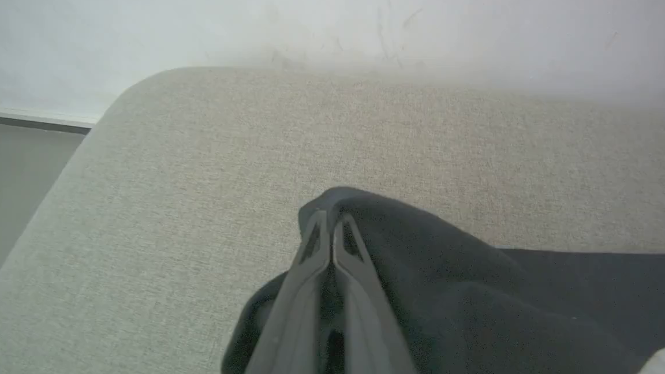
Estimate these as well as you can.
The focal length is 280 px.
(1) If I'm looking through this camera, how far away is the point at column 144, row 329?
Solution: 18.3 centimetres
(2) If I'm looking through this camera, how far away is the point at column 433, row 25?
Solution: 31.9 centimetres
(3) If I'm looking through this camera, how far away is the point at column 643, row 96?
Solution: 31.5 centimetres
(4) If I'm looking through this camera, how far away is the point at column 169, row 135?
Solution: 27.7 centimetres
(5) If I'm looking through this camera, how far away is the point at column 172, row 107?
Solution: 30.2 centimetres
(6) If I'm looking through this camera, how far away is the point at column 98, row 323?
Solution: 18.8 centimetres
